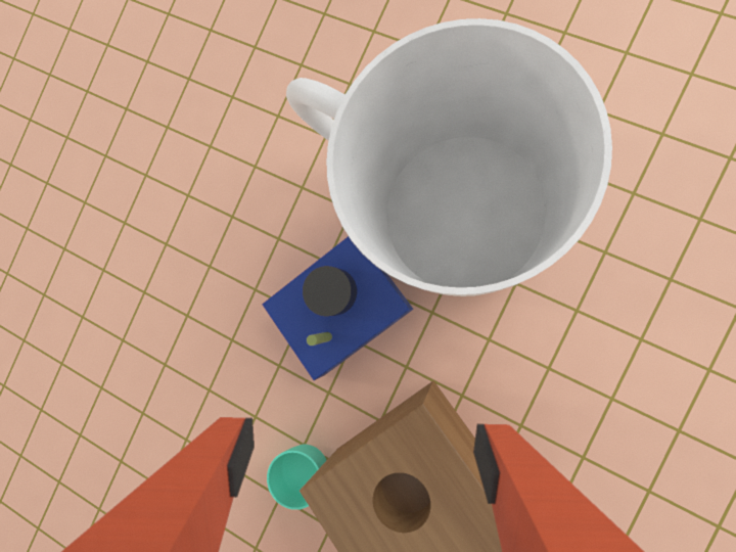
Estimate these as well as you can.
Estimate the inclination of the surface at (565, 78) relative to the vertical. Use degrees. roughly 0 deg
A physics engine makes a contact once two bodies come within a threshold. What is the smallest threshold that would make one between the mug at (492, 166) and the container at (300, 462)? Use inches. roughly 4.2 inches
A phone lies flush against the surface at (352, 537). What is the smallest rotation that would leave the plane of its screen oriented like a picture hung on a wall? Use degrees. roughly 90 deg
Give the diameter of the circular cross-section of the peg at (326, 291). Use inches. roughly 1.0 inches
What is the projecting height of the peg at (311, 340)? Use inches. roughly 1.0 inches
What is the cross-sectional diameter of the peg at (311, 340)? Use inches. roughly 0.2 inches
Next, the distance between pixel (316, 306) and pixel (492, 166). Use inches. roughly 4.7 inches
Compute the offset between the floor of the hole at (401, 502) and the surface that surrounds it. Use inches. roughly 0.8 inches
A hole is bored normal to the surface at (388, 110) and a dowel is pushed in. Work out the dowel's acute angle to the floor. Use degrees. roughly 0 deg
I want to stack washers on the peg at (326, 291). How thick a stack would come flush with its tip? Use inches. roughly 0.6 inches
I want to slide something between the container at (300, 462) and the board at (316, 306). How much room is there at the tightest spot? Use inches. roughly 1.5 inches
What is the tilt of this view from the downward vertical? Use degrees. roughly 12 deg
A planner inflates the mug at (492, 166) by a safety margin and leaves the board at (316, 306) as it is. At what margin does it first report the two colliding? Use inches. roughly 0.3 inches
